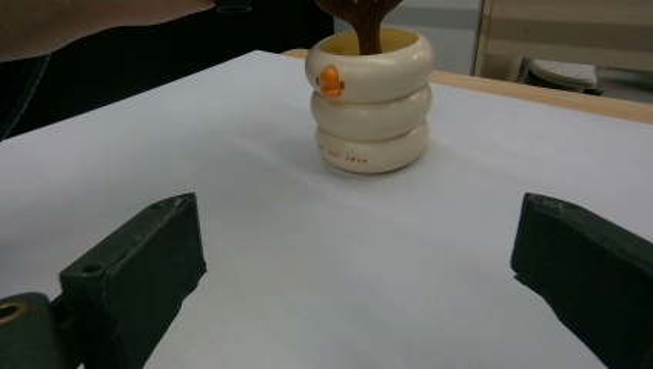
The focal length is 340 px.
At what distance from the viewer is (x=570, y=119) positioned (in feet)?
1.072

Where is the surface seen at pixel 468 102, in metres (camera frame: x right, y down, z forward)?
(0.164, -0.094, 0.381)

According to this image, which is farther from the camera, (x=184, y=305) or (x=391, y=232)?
(x=391, y=232)

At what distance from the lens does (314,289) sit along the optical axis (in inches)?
7.98

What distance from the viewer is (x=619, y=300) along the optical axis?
0.064 m

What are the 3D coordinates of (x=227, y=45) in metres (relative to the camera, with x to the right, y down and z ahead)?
(-0.322, -0.453, 1.088)

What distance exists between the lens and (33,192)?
0.323m

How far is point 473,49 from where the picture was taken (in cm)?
135.5

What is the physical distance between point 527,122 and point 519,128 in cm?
1.7

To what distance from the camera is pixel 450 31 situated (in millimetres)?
1376

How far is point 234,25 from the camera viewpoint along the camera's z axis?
1093 mm

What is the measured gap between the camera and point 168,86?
539 millimetres

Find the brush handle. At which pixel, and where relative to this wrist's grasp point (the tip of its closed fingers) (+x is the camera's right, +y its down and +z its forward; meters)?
[368,26], offset (0.025, -0.130, 0.149)

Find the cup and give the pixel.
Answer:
(371, 105)

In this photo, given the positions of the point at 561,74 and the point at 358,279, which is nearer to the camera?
the point at 358,279

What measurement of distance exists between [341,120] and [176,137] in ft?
0.734

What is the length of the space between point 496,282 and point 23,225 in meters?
0.368

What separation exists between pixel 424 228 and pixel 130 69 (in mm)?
951

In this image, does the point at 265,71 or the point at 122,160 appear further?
the point at 265,71
